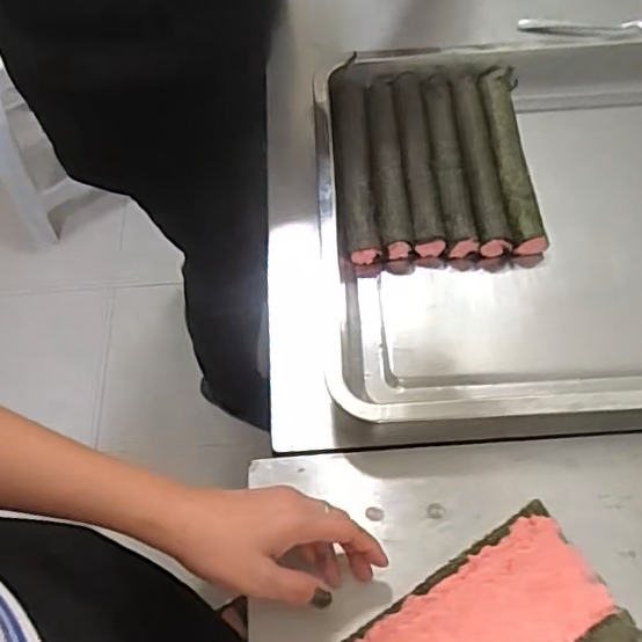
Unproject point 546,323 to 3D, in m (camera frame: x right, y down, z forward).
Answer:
(0.214, 0.003, 0.633)

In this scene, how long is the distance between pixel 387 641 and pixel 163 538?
0.171 m

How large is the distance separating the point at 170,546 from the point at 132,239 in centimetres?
123.9

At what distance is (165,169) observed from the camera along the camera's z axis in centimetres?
77.0

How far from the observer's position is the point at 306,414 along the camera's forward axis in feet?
2.453

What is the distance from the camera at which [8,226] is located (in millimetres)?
1623

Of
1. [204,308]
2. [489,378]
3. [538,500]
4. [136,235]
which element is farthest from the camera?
[136,235]

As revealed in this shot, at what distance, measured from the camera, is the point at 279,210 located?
0.627m

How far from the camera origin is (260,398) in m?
1.258

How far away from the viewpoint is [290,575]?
40.6 cm

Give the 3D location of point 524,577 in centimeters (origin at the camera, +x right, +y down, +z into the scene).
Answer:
(14.0, 17.7, 46.0)

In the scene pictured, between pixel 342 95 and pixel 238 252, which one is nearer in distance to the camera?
pixel 342 95

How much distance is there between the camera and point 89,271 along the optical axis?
5.167 feet

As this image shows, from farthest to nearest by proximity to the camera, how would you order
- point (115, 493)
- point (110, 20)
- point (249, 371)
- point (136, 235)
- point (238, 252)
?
point (136, 235) → point (249, 371) → point (238, 252) → point (110, 20) → point (115, 493)

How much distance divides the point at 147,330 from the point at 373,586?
1.177m

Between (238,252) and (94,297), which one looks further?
(94,297)

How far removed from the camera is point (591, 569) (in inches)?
18.20

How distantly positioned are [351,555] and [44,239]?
137.7 cm

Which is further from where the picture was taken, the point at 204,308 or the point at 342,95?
the point at 204,308

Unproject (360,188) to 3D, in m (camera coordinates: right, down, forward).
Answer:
(0.037, -0.122, 0.612)

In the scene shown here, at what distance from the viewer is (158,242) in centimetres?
151.4

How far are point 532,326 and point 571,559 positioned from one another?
238 mm

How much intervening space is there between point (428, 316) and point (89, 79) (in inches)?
15.92
